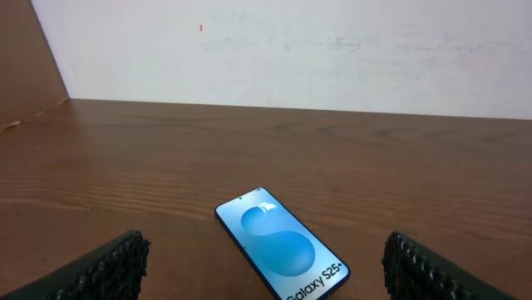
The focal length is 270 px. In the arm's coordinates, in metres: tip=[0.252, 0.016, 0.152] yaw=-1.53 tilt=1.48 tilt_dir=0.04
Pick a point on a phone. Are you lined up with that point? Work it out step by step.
Phone: at (302, 271)
Where the gripper would land, going straight down: below the picture
Error right in the picture ≈ 0.036 m
Error up in the picture ≈ 0.098 m
Picture right, in the arm's axes = (cos(yaw), sin(yaw)) = (cos(-1.53), sin(-1.53)) = (0.041, -0.999)
Picture up, in the arm's axes = (-sin(yaw), cos(yaw)) = (0.999, 0.041)
Move = error right * picture right + error up * picture up = 0.036 * (0.041, -0.999) + 0.098 * (0.999, 0.041) = (0.099, -0.032) m
New position = tip + move = (0.252, 0.016) + (0.099, -0.032) = (0.351, -0.016) m
Distance to move = sqrt(0.099^2 + (-0.032)^2) = 0.104 m
Lined up (within 0.02 m)? 0.104 >= 0.02, so no
